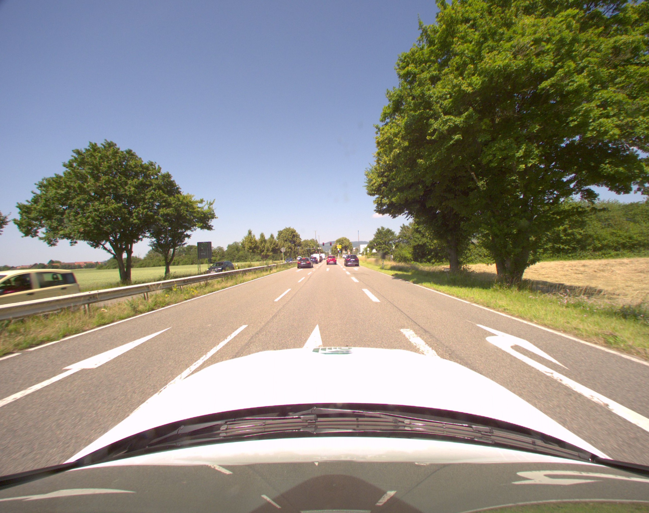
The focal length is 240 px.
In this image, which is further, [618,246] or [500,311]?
[618,246]

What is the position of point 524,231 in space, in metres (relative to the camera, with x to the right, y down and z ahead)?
(8.31, -1.00, 10.34)

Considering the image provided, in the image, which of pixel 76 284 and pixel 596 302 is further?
pixel 76 284

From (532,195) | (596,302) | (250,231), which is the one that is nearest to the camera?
(596,302)

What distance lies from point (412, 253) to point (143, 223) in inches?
1587

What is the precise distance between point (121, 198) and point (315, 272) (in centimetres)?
1965

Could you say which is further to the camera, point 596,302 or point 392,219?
point 392,219

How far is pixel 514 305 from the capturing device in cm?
677

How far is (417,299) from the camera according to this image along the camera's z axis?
8.05m

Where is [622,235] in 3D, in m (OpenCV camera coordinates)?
(46.91, -3.14, 38.88)

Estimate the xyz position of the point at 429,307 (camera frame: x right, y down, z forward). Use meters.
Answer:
(2.82, 1.46, 6.84)

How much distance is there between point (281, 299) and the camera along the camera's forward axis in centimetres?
869

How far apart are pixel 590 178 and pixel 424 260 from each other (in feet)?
117

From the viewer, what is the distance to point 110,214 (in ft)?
70.4

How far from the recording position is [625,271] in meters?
21.5

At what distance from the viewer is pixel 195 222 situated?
90.6ft

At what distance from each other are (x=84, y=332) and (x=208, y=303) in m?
3.21

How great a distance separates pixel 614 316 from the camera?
563 cm

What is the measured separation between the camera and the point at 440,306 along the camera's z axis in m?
7.04

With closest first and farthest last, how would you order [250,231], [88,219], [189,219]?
1. [88,219]
2. [189,219]
3. [250,231]

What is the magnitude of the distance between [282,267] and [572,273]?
2910 cm

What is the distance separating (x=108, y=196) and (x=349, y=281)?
2464cm

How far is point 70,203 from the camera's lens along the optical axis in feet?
64.3
